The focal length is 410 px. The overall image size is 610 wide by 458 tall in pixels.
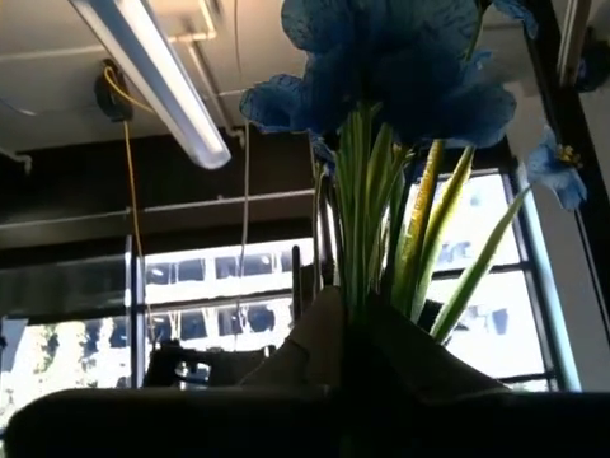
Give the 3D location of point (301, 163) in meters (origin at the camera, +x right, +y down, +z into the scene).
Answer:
(-0.023, -0.518, 3.283)

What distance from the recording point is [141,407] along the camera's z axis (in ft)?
0.116

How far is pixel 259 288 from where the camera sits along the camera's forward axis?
317.6cm

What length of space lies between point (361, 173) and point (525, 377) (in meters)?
3.569

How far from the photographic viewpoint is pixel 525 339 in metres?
3.128

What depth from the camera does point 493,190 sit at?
3.338 meters

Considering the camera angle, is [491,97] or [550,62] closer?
[491,97]

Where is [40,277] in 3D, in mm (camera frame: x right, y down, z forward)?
(-2031, 376, 3177)

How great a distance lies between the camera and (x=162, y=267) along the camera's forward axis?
321.8 cm

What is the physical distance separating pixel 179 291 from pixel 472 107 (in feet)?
10.745

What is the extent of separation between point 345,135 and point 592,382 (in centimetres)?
350.8

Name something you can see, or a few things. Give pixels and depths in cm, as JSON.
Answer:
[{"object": "blue blossoms", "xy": [393, 64], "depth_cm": 10.5}]

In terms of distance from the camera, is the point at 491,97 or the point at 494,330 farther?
the point at 494,330

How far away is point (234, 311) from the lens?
10.353 feet

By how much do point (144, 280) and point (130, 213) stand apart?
0.541m

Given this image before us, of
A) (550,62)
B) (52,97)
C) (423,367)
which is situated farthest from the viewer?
(52,97)

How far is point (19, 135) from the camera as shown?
3.114 m

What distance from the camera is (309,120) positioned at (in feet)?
0.361
